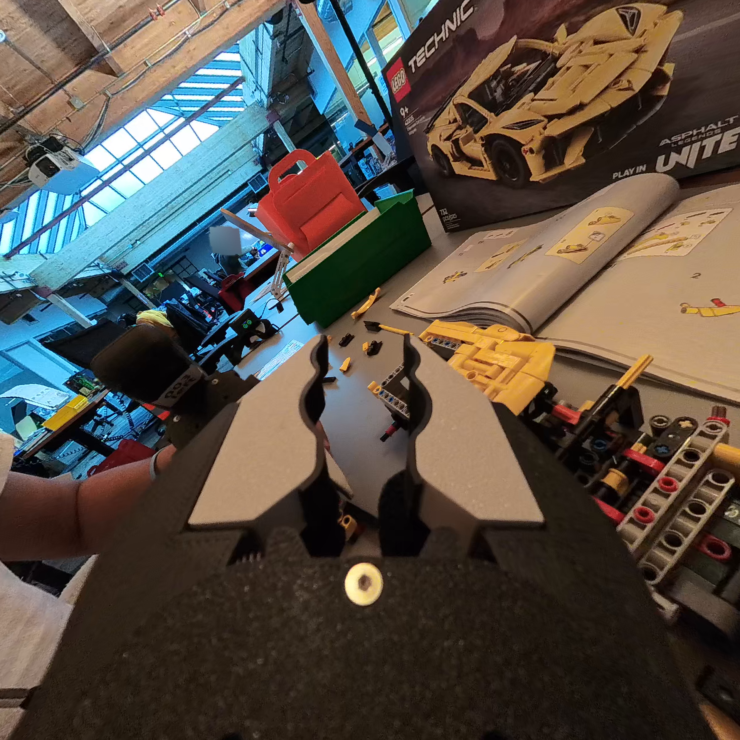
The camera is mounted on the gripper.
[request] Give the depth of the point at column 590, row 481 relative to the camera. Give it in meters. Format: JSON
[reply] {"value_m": 0.138}
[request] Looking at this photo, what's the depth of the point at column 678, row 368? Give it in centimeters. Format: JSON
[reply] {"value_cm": 17.5}
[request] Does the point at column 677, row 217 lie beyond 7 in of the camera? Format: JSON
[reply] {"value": true}
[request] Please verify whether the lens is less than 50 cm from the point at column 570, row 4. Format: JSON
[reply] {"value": true}
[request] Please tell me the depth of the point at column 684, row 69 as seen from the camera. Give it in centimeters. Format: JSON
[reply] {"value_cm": 25.5}
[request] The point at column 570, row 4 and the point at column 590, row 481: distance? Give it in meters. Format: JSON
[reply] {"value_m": 0.410}
